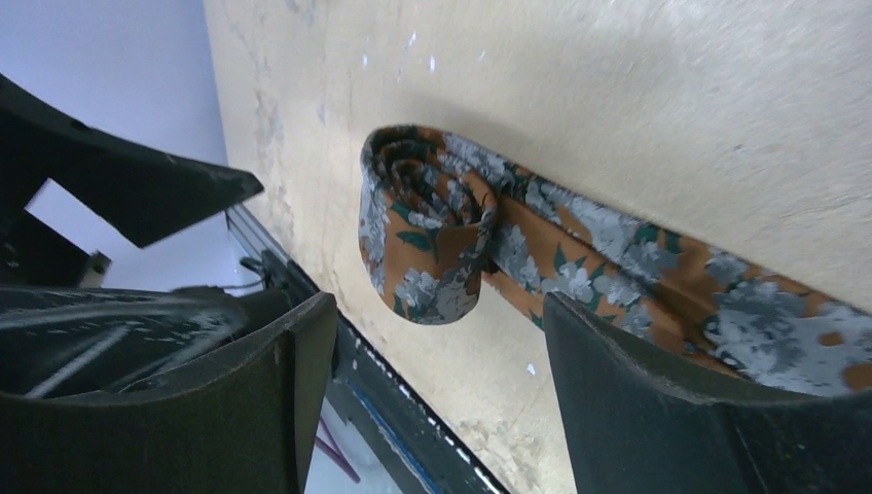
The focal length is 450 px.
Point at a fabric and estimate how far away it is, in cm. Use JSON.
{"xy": [479, 239], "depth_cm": 17.8}
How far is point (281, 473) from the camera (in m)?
0.101
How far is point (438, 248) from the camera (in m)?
0.172
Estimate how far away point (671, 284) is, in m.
0.152
